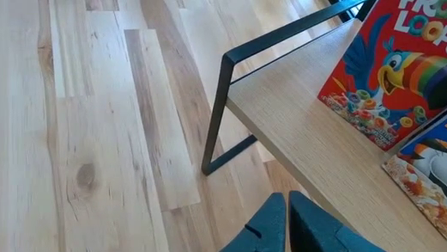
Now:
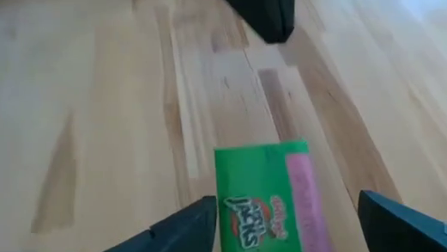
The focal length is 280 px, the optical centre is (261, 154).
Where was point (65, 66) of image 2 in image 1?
out of view
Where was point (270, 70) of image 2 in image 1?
[134, 30]
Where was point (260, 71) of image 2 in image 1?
[125, 30]
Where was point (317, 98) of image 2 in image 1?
[167, 53]
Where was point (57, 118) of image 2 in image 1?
out of view
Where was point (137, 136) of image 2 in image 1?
[10, 64]
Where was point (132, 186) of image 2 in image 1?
[4, 99]
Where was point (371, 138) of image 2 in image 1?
[201, 82]
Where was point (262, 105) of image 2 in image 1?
[123, 53]
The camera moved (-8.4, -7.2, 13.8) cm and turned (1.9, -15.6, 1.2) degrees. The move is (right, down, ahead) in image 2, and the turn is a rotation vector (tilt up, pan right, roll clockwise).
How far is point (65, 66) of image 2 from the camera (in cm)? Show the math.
Match in image 1: out of view, so can't triangulate
Depth ≈ 30.3 cm
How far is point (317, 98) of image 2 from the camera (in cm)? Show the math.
Match in image 1: (167, 53)
Lens distortion: small
Corrected for the turn = (167, 53) rotated by (-1.9, 15.6, -1.2) degrees = (245, 69)
Shift in x = 245 - 317 = -72 px
Pixels from centre = 245 - 261 = -16 px
Depth = (focal length × move right - pixels from centre × move ahead) / shift = (280 × (-8.4) - (-16) × 13.8) / (-72) = (-2352 - (-220.8)) / (-72) = -2131.2 / (-72) = 29.6 cm
